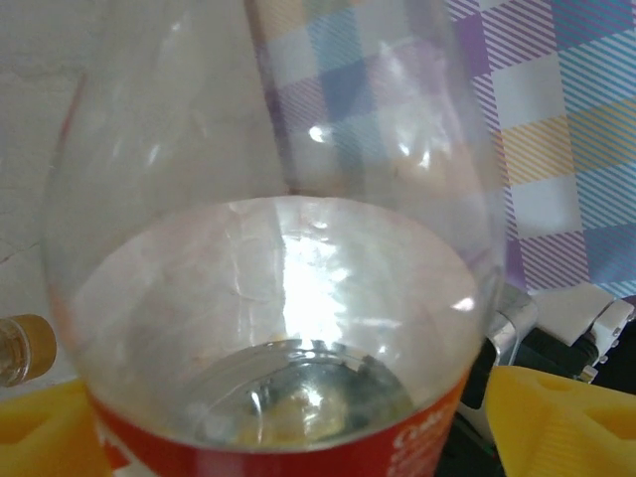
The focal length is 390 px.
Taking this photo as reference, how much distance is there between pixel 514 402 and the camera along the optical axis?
0.265 feet

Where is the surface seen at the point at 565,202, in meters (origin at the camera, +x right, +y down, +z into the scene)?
(0.385, -0.057, 0.587)

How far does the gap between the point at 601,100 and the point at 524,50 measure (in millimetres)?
129

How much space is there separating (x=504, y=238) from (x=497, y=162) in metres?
0.12

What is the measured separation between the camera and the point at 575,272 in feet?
1.98

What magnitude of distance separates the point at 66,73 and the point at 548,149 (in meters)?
0.62

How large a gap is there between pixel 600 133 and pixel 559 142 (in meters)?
0.05

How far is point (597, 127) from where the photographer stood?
55.1 centimetres

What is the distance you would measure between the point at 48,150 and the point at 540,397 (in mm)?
346

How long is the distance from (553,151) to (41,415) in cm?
67.3

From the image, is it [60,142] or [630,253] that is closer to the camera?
[60,142]

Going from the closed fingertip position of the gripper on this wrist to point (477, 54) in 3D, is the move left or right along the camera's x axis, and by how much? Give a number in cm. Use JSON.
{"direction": "right", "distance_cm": 25.1}

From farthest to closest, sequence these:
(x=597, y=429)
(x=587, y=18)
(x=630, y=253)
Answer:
(x=630, y=253) > (x=587, y=18) > (x=597, y=429)

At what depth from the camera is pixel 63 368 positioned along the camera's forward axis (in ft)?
0.92

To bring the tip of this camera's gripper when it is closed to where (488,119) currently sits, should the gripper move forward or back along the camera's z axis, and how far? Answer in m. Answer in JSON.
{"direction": "forward", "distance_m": 0.509}

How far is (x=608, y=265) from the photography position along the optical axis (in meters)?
0.58

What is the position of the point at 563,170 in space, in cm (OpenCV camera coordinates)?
(37.7, -10.4, 57.9)

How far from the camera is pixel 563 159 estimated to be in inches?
22.67

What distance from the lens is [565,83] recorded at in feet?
1.82

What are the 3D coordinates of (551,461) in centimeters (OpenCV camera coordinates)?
(4.3, 4.0, 6.9)

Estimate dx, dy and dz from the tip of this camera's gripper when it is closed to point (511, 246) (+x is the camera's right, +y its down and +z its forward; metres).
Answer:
(0.322, -0.024, 0.538)

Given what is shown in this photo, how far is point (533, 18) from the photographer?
1.813 ft

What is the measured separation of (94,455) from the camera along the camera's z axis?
74 millimetres

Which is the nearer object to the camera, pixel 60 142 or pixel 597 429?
pixel 597 429

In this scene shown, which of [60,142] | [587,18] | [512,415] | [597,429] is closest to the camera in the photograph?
[597,429]

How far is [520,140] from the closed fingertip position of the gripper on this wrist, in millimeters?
620
